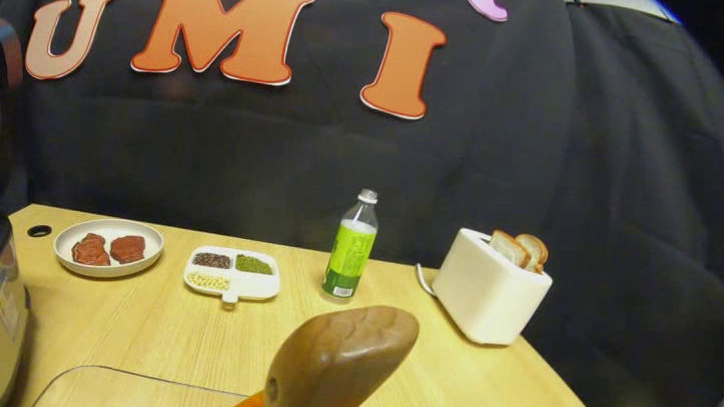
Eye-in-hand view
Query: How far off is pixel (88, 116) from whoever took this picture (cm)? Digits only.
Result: 53
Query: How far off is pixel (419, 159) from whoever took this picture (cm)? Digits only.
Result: 81
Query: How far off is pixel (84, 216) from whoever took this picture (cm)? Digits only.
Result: 56
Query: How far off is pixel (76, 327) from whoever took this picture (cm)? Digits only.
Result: 25
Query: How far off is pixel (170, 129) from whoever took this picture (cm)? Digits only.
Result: 61
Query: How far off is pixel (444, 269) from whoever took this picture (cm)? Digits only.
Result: 65
